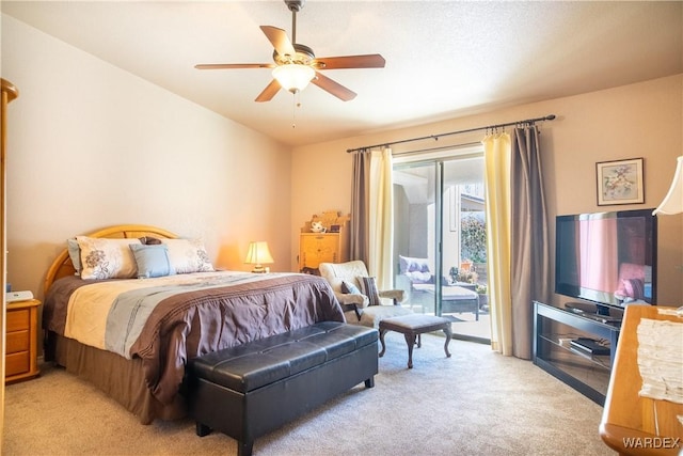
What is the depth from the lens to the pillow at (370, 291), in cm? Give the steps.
Edge pixels: (365, 276), (374, 305)
Physical size across the line of sight ≈ 35.6 cm
Apparent size = √((374 − 365)² + (305 − 276)²) = 30 px
Focal length ≈ 360 px
Depth = focal length × physical size / apparent size = 360 × 35.6 / 30 = 427.2 cm
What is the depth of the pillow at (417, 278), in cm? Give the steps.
Edge pixels: (405, 274), (432, 275)
Physical size across the line of sight ≈ 35.6 cm
Apparent size = √((432 − 405)² + (275 − 274)²) = 27 px
Depth = focal length × physical size / apparent size = 360 × 35.6 / 27 = 474.7 cm
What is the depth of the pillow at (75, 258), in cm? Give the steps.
Edge pixels: (72, 238), (77, 274)
Physical size across the line of sight ≈ 32.1 cm
Apparent size = √((77 − 72)² + (274 − 238)²) = 36 px
Depth = focal length × physical size / apparent size = 360 × 32.1 / 36 = 321.0 cm
